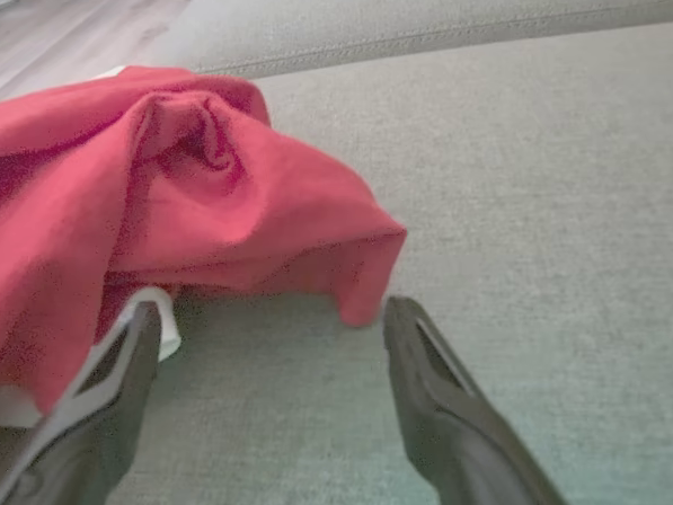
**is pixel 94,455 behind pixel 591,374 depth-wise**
no

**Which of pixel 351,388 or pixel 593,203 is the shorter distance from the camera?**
Pixel 351,388, by the look of it.

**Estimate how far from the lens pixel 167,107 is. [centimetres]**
The depth is 14.5 centimetres.

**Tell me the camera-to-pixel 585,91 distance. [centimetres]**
The camera is 27.7 centimetres from pixel 585,91.

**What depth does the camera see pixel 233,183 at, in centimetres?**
14.5 centimetres from the camera.

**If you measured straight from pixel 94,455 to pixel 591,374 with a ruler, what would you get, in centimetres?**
~12.9 centimetres

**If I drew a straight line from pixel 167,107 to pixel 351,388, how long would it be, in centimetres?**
It's about 9.2 centimetres.

